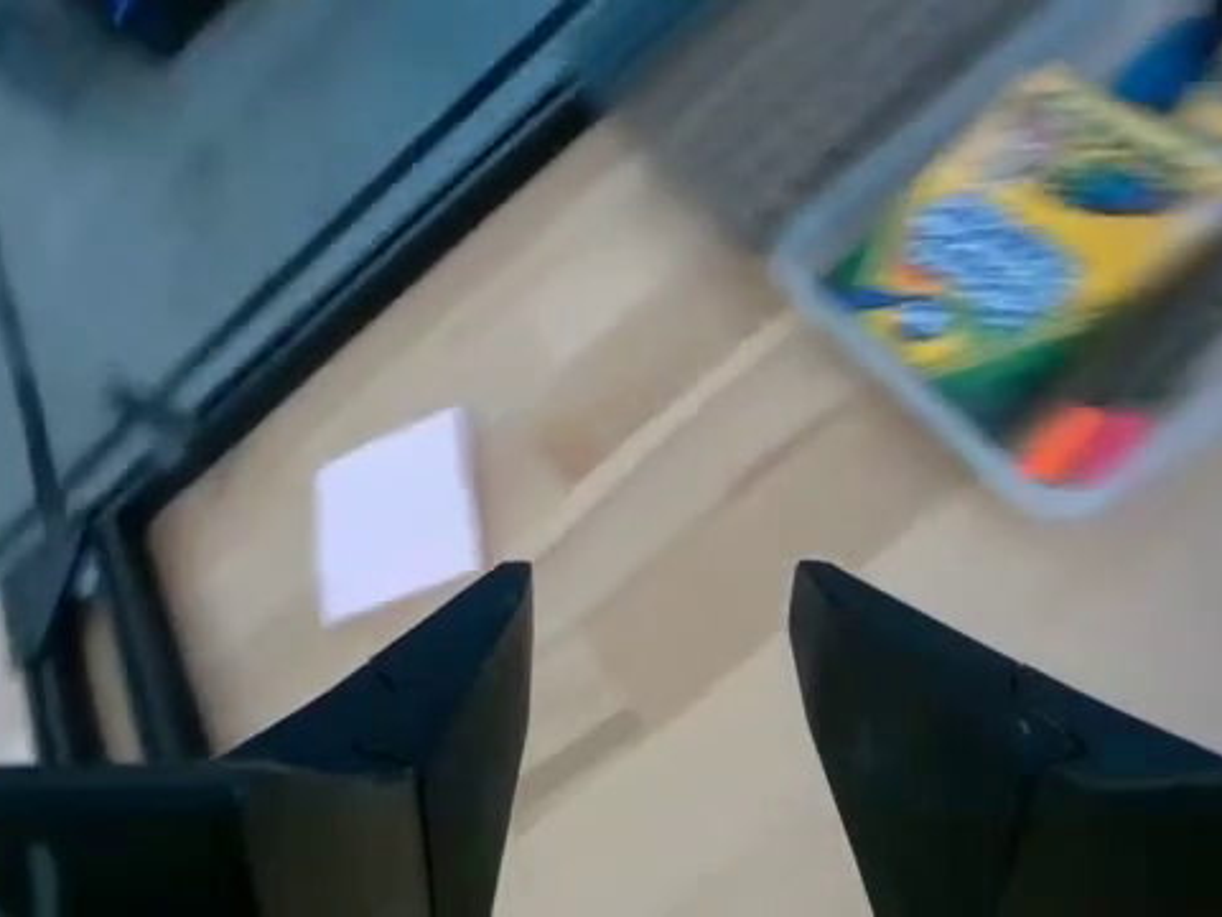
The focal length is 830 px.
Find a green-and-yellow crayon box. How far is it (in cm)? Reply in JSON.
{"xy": [1075, 194], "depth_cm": 24.3}
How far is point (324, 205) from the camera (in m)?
1.711
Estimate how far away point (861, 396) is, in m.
0.291
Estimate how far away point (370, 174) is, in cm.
168.8
